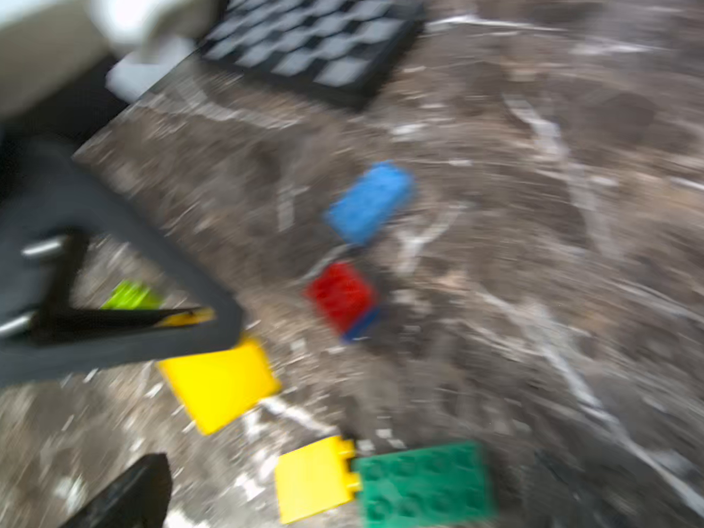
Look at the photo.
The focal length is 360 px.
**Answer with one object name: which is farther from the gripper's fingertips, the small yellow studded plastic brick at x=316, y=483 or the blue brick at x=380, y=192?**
the blue brick

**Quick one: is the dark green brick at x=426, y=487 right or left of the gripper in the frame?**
right

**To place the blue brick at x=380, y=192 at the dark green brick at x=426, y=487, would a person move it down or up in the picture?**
down

